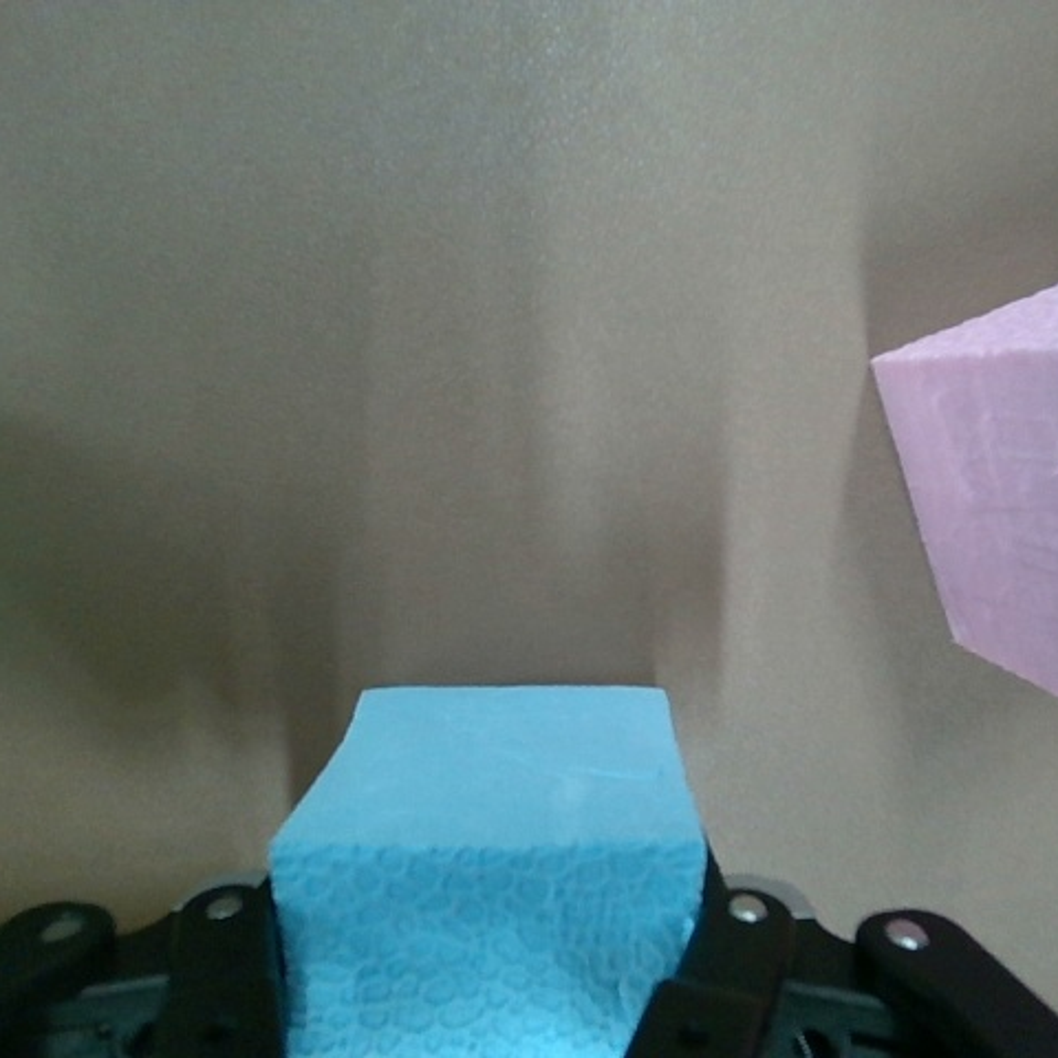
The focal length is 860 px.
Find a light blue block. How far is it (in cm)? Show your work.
Position in the image: (492, 858)
Endpoints: (274, 872), (702, 872)
Apparent size = 702 − 274 = 428 px
Physical size ≈ 5.7 cm
Depth = focal length × physical size / apparent size = 860 × 5.7 / 428 = 11.5 cm
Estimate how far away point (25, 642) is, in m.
0.157
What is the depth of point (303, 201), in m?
0.150
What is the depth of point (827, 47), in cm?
15.6
